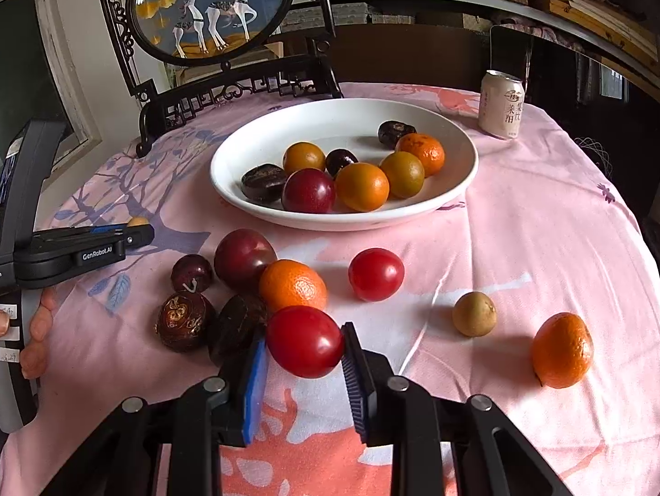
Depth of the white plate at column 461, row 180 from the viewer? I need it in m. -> 0.181 m.
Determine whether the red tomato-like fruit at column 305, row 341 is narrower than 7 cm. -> Yes.
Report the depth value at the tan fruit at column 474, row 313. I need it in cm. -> 12.5 cm.
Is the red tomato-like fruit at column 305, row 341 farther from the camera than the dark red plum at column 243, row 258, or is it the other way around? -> The dark red plum.
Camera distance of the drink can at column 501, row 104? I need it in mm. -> 257 mm.
